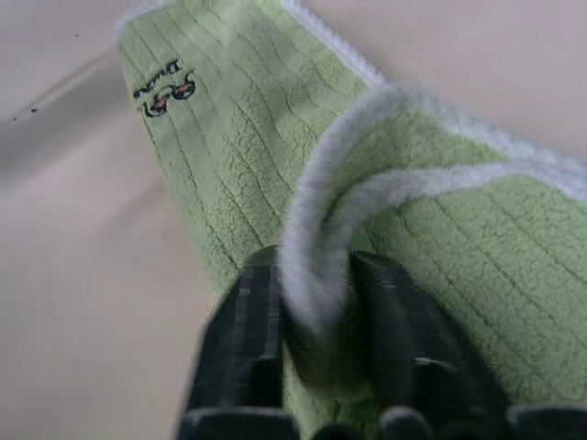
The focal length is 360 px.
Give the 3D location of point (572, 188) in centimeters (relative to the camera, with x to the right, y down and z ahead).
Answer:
(7.0, -0.8, 8.9)

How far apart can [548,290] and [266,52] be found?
152mm

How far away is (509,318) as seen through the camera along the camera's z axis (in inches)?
3.22

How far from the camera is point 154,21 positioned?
0.225m

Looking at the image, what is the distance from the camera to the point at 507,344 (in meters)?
0.079

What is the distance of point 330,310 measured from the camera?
75 mm

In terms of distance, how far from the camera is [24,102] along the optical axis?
258mm

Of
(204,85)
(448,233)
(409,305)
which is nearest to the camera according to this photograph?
(409,305)

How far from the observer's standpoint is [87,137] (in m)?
0.214

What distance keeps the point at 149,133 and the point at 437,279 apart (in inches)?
6.23

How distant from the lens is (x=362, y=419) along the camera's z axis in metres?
0.081

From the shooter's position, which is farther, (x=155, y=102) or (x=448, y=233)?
(x=155, y=102)

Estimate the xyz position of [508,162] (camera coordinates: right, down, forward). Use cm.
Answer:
(5.9, -1.5, 9.8)

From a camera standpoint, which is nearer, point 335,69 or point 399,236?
point 399,236

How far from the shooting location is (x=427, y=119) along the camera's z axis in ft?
0.343

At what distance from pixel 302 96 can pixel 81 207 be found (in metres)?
0.130

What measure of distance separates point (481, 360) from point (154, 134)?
0.559 ft

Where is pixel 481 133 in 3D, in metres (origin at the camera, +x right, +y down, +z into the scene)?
(0.055, -0.025, 0.103)

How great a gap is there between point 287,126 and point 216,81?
0.221ft

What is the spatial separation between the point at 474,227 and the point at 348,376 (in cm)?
5.0

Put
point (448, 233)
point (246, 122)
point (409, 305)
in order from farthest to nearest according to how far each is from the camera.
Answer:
point (246, 122)
point (448, 233)
point (409, 305)

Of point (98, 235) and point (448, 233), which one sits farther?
point (98, 235)

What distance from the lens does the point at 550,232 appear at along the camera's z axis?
3.42 inches
